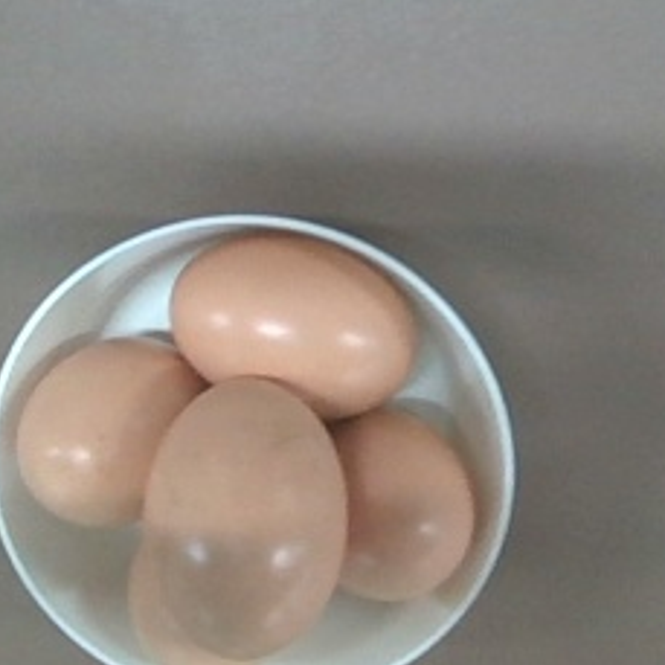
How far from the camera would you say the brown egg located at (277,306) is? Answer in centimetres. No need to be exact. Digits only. 24
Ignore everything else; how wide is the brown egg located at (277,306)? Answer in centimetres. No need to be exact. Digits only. 3
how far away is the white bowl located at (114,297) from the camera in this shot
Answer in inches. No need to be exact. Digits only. 10
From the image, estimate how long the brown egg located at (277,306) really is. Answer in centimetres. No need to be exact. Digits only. 6
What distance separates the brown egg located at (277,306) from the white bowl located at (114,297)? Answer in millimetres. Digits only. 46
